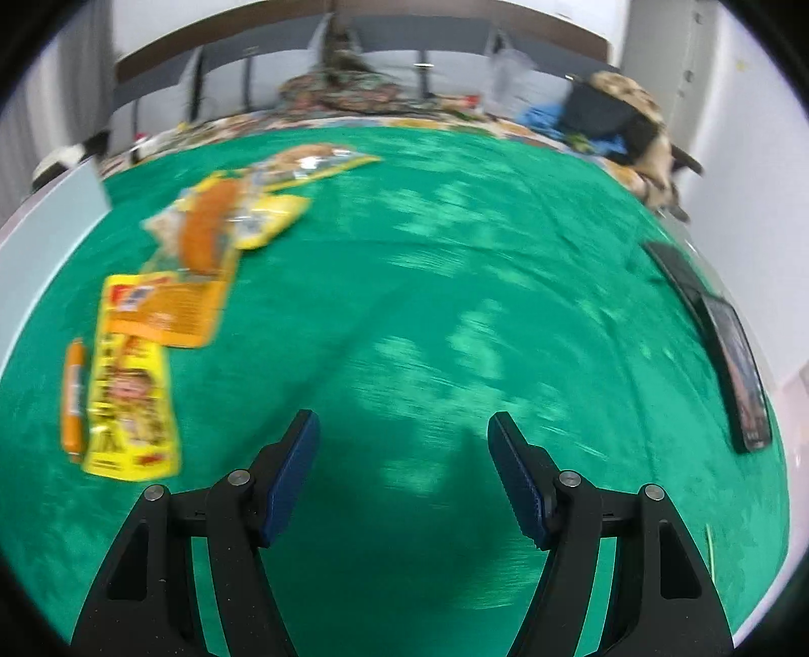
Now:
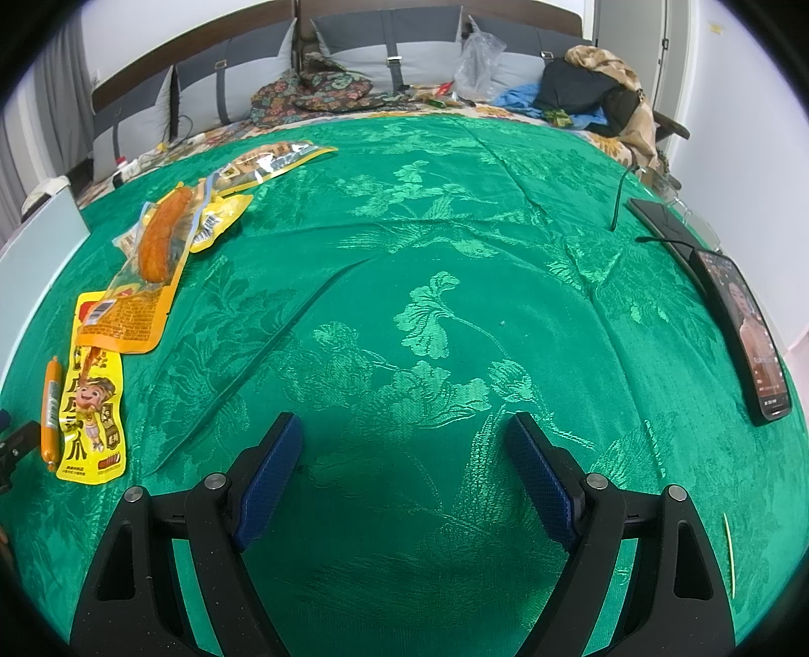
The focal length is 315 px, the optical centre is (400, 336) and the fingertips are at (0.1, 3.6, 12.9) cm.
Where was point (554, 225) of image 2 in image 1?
[582, 261]
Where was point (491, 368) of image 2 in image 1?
[532, 390]
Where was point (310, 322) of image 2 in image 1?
[371, 335]
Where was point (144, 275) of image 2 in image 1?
[187, 265]
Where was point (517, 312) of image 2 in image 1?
[551, 342]
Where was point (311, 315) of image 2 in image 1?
[372, 328]
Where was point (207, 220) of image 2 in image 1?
[254, 216]
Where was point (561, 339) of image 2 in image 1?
[587, 369]
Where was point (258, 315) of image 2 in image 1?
[319, 322]
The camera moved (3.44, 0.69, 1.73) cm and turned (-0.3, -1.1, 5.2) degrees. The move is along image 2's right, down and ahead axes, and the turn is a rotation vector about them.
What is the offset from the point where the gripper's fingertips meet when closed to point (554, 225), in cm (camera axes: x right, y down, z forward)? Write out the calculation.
Match in image 1: (582, 261)
Lens distortion: too large to triangulate
Estimated depth ≈ 21.2 cm
Right of the camera ≈ 12.0 cm
Down from the camera ≈ -8.6 cm
Offset = (right, down, depth) - fingertips = (12.0, -8.6, 21.2) - (0.1, 3.6, 12.9) = (11.9, -12.2, 8.3) cm
Between the fingers? no
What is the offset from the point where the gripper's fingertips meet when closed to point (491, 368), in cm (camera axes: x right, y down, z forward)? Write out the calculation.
Match in image 1: (532, 390)
Lens distortion: too large to triangulate
Estimated depth ≈ 13.8 cm
Right of the camera = (x - centre x) · depth / focal length = (491 - 400) · 13.8 / 315 = 4.0 cm
Down from the camera = (y - centre y) · depth / focal length = (368 - 336) · 13.8 / 315 = 1.4 cm
Offset = (right, down, depth) - fingertips = (4.0, 1.4, 13.8) - (0.1, 3.6, 12.9) = (3.9, -2.2, 0.9) cm
Between the fingers? no
